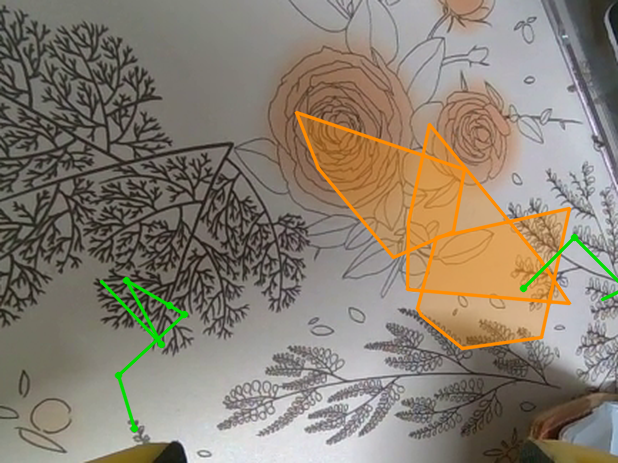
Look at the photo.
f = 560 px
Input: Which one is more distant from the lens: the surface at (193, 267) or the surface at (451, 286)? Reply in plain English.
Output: The more distant is the surface at (451, 286).
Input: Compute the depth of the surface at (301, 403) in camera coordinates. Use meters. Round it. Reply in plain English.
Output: It's roughly 0.14 m from the lens.
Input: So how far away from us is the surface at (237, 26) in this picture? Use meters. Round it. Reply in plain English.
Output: Close to 0.13 m.
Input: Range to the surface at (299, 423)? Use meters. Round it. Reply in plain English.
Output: Estimated at 0.14 m.
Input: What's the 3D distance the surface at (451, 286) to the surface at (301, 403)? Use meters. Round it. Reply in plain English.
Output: That's roughly 0.05 m.
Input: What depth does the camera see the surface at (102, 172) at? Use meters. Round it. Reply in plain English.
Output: It's about 0.12 m away.
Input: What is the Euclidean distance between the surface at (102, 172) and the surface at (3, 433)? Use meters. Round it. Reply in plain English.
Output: Estimated: 0.05 m.
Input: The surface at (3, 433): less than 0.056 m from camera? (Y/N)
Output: N
